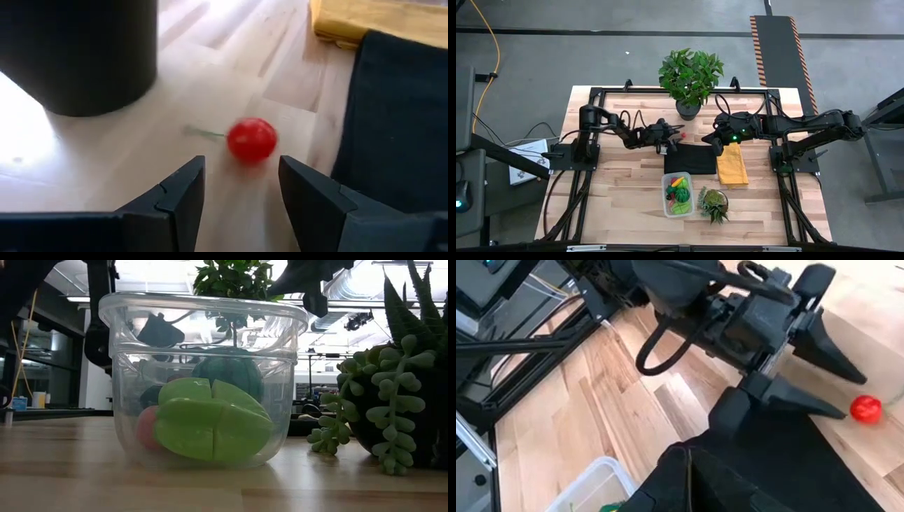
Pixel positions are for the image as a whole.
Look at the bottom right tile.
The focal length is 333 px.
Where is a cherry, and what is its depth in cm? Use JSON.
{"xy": [866, 409], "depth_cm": 28.9}
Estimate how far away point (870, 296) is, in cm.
35.3
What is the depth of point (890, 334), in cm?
32.4
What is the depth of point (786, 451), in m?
0.319
